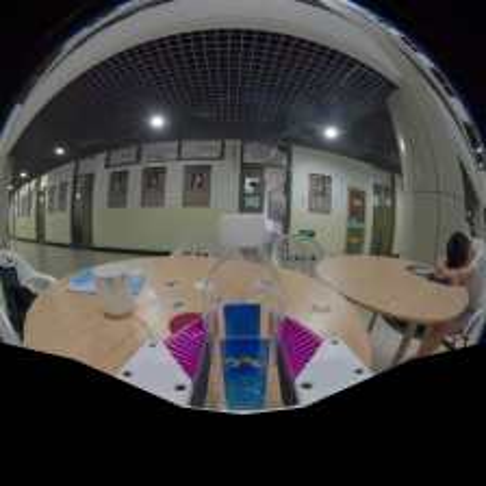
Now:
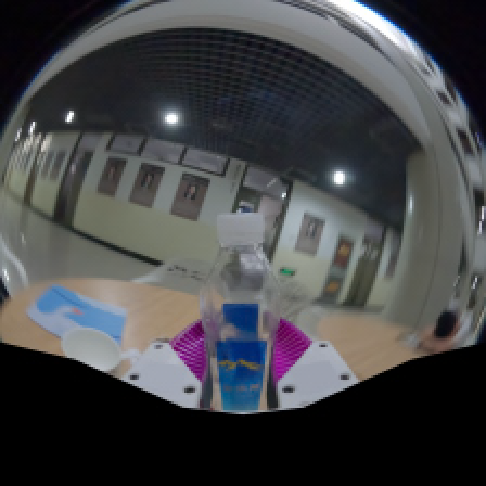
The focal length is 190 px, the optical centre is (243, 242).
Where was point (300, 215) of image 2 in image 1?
[305, 178]
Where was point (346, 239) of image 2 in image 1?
[356, 192]
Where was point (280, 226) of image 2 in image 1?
[290, 192]
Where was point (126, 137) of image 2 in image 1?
[121, 151]
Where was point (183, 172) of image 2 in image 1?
[184, 165]
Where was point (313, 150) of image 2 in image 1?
[300, 113]
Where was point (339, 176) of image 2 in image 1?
[331, 133]
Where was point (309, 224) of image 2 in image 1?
[316, 184]
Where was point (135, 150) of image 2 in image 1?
[133, 160]
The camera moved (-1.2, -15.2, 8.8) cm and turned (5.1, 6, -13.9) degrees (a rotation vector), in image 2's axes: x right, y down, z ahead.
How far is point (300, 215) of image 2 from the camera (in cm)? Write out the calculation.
Match in image 1: (305, 178)
Lens distortion: too large to triangulate
Depth ≈ 398.6 cm
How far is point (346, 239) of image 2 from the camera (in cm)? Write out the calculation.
Match in image 1: (356, 192)
Lens distortion: too large to triangulate
Depth ≈ 425.4 cm
